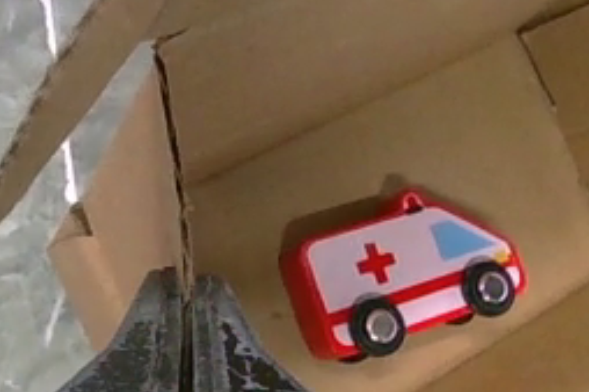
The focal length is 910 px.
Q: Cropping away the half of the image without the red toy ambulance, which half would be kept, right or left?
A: Right
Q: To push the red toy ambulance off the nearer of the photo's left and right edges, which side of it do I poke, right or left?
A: Left
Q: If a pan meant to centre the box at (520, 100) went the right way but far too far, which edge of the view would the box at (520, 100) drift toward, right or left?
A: Left
